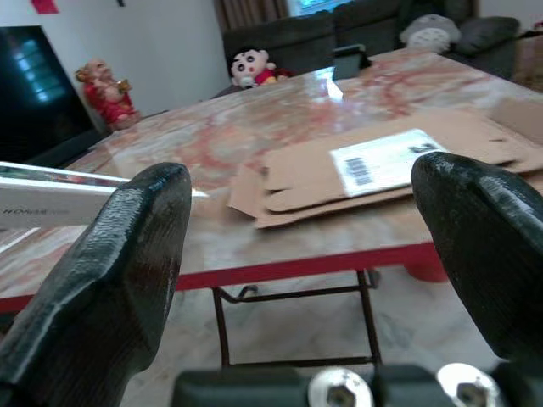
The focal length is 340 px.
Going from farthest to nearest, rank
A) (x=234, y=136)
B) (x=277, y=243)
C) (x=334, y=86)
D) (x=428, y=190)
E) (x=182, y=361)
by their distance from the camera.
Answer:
(x=182, y=361), (x=334, y=86), (x=234, y=136), (x=277, y=243), (x=428, y=190)

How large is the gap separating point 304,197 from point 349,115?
0.266 m

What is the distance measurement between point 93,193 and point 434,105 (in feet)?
1.403

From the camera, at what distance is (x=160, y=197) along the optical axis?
0.238ft

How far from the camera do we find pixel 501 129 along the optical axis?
1.062 ft

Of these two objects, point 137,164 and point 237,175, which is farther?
point 137,164

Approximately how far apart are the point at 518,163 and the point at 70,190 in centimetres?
32.9

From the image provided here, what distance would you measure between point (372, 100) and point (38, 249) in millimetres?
518

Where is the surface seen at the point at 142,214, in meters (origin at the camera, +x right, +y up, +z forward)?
(-0.024, -0.003, 0.065)

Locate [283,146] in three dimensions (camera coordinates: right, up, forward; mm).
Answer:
(19, 73, 486)

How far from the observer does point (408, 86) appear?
0.583 m

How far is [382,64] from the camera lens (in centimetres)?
82.5

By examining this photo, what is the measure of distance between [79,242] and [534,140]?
35.6cm

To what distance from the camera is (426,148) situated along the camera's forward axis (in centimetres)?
32.0

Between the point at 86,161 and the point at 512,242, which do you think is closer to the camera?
the point at 512,242

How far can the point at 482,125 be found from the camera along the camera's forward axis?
0.332 meters

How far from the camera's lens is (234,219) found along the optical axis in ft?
1.096

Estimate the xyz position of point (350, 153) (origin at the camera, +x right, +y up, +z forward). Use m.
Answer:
(0.083, 0.046, 0.357)

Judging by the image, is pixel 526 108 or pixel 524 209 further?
pixel 526 108

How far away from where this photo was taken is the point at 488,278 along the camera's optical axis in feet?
0.225

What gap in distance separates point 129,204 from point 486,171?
7.2cm

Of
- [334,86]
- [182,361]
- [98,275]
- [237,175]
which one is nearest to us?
[98,275]

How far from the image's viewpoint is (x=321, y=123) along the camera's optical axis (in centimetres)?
52.8
